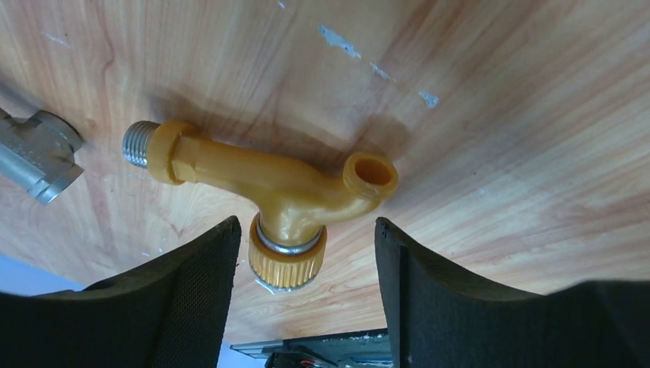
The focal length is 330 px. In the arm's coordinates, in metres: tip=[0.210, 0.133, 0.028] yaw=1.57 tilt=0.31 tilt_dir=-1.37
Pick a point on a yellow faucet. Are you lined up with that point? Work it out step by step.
Yellow faucet: at (305, 199)
Going straight down, the gripper lands at: (308, 225)
Offset right in the image ≈ 0.001 m
Offset up in the image ≈ 0.026 m
Image right, in the arm's axes = (cos(yaw), sin(yaw)) = (cos(1.57), sin(1.57)) = (0.001, 1.000)
Image up, in the arm's axes = (-sin(yaw), cos(yaw)) = (-1.000, 0.001)
Move = offset right × image right + offset up × image up = 0.001 × (0.001, 1.000) + 0.026 × (-1.000, 0.001) = (-0.026, 0.001) m
New position = tip + move = (0.210, 0.133) + (-0.026, 0.001) = (0.184, 0.134) m
Distance to move = √((-0.026)² + 0.001²) = 0.026 m
Lined up (within 0.02 m)? 0.026 ≥ 0.02, so no
